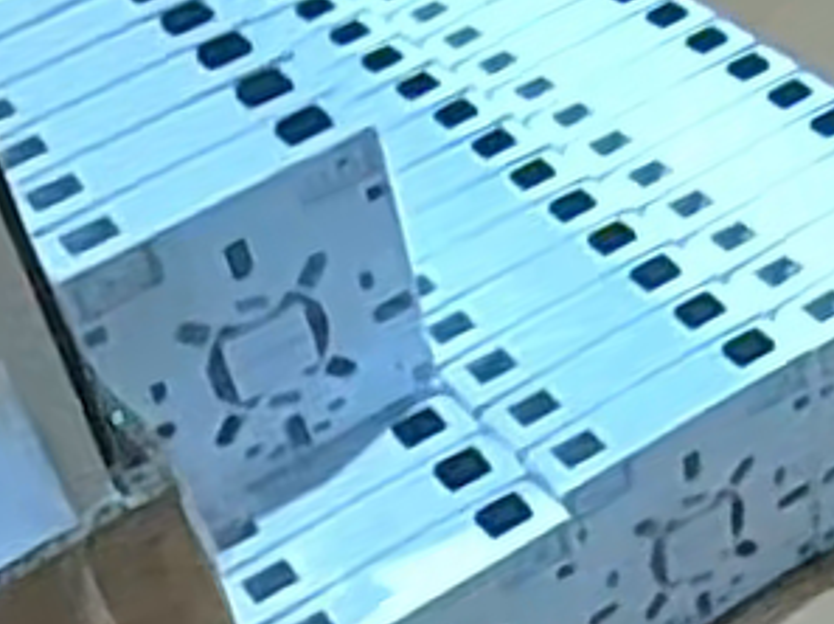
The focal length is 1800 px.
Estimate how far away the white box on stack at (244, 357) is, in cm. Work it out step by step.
Endpoints: (82, 361), (397, 202)
Physical size ≈ 9.0 cm
Apparent size = √((397 − 82)² + (361 − 202)²) = 353 px
Depth = focal length × physical size ÷ apparent size = 1800 × 9.0 ÷ 353 = 45.9 cm
